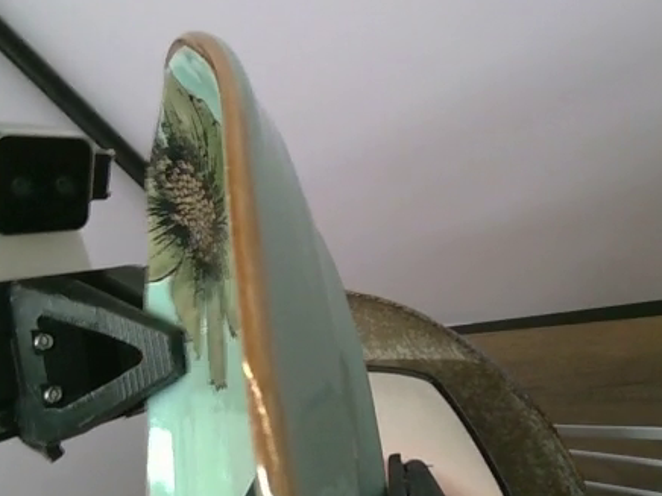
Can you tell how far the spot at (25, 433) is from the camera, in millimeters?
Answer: Its depth is about 236mm.
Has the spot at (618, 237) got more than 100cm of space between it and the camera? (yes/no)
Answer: no
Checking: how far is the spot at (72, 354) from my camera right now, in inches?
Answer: That's 9.2in.
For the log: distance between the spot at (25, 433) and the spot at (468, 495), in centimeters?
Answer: Best guess: 26.1cm.
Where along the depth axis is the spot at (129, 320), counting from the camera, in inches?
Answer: Close to 8.3in.
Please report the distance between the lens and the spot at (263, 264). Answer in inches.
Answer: Around 2.7in.
